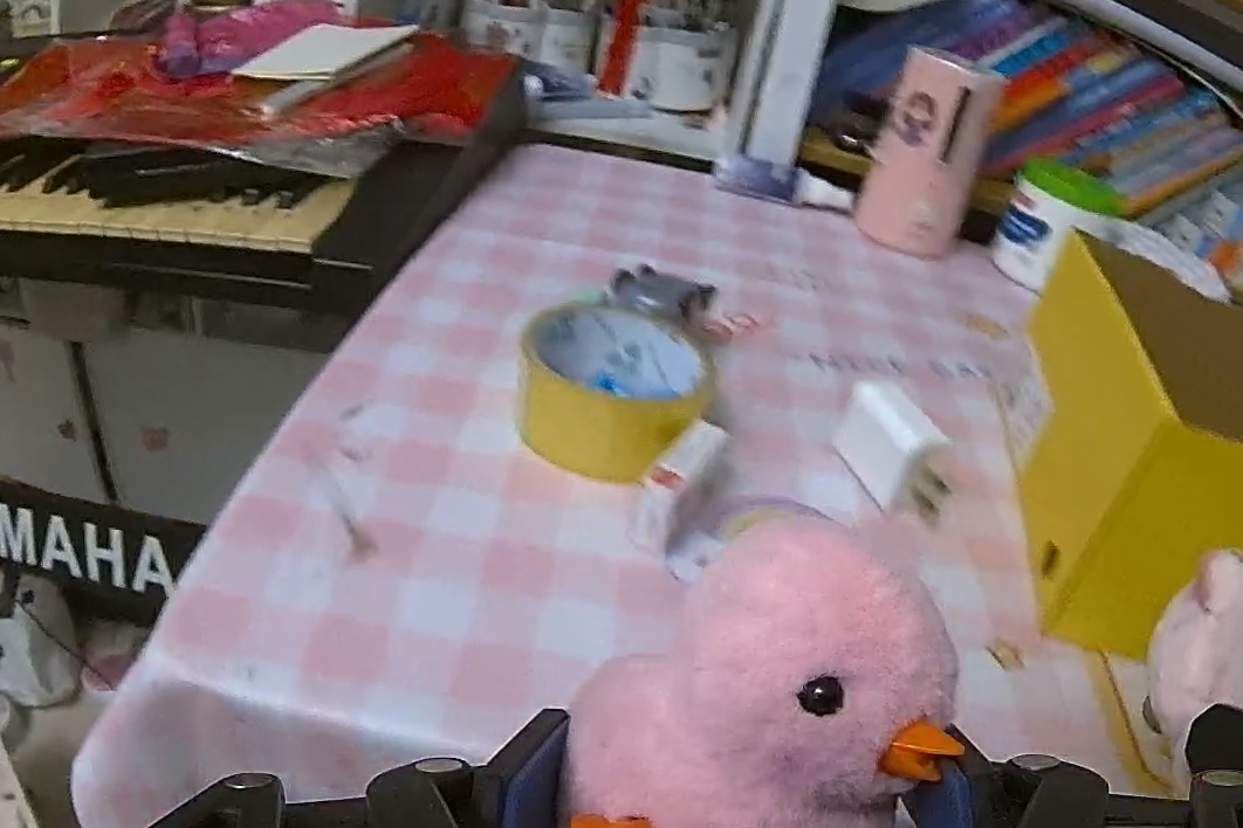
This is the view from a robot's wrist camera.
* **farther from viewpoint the Yamaha keyboard vs the small white box:** the Yamaha keyboard
* **the yellow tape roll - width:** 7.9 centimeters
* **nearest to cam (the pink plush chick|the white charger):** the pink plush chick
* **depth order the yellow tape roll vs the grey toy car - farther:** the grey toy car
